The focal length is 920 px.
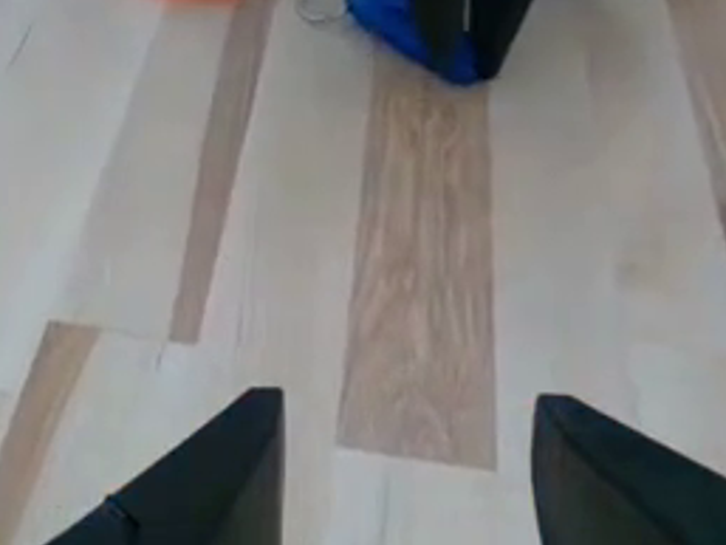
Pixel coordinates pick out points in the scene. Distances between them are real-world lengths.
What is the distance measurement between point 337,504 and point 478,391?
0.191 feet

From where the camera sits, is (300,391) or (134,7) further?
(134,7)

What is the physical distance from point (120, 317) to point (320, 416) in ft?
0.22

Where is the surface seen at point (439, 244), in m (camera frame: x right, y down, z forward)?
(0.025, -0.010, 0.312)

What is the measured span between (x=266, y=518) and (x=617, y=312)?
23.4 centimetres

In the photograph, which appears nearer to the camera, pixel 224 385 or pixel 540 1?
pixel 224 385

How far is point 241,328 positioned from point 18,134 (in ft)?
0.36

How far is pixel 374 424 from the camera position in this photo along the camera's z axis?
263 mm

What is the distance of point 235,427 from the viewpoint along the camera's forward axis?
9.3 cm

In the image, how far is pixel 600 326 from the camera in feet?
0.99

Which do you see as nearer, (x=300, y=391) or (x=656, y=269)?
(x=300, y=391)

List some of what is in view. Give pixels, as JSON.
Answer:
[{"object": "ring", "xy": [416, 35]}]

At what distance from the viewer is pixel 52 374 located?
0.834 feet

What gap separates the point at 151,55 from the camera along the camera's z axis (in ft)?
1.15

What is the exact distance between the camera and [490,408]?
0.898ft

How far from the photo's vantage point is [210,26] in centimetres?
36.6

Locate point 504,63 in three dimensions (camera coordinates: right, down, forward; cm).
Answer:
(5.8, -8.6, 38.3)

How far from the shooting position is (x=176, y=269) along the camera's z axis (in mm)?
285
